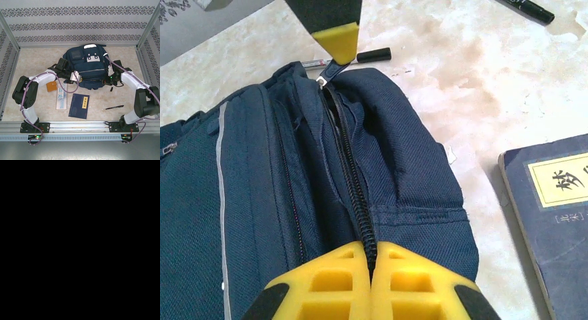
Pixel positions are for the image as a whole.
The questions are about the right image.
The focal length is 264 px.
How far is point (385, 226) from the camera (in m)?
0.118
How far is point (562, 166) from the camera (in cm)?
17.1
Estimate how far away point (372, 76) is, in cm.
17.6
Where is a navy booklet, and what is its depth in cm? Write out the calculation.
Pixel: (555, 220)
Endpoints: (542, 144), (542, 292)
Apparent span = 292 - 144 = 148 px
Physical span ≈ 9.4 cm
Depth = focal length * physical span / apparent span = 264 * 9.4 / 148 = 16.8 cm
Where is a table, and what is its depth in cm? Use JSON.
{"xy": [461, 80], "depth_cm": 25.0}
